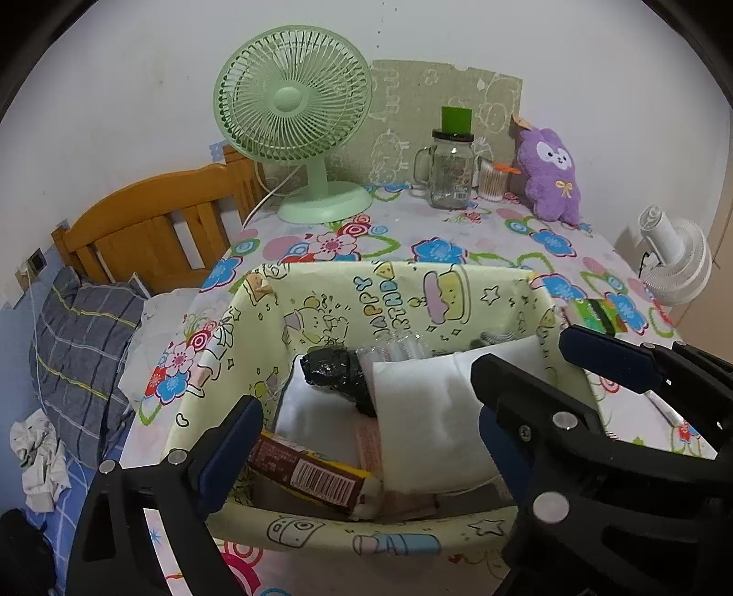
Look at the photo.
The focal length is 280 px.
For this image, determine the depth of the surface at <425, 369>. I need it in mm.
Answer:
138mm.
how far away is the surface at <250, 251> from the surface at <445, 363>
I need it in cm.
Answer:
35.7cm.
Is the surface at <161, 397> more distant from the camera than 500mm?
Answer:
No.
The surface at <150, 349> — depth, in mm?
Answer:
372mm.
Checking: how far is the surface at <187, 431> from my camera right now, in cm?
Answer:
10.2cm.
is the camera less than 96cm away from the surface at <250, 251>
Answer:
Yes.
